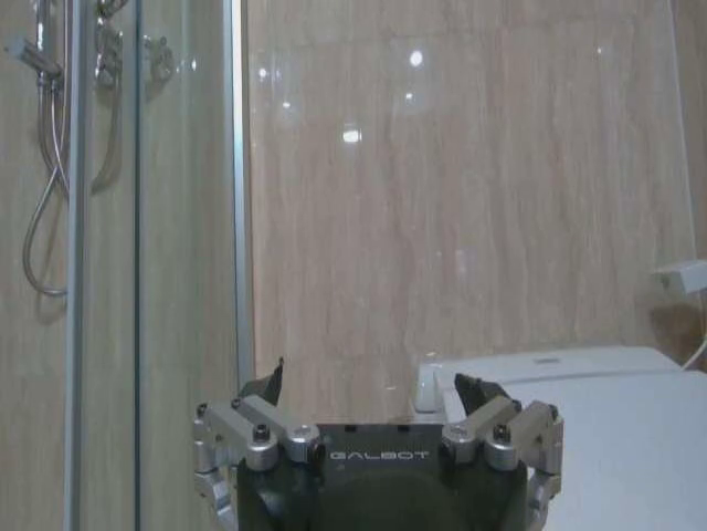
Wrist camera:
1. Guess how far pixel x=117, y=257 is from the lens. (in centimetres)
46 cm
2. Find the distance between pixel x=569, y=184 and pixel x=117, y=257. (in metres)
0.91 m
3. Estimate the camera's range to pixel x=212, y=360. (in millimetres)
733 mm
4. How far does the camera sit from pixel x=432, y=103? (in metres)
0.91 m
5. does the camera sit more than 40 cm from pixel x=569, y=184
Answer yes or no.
yes
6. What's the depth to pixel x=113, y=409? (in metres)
0.43 m
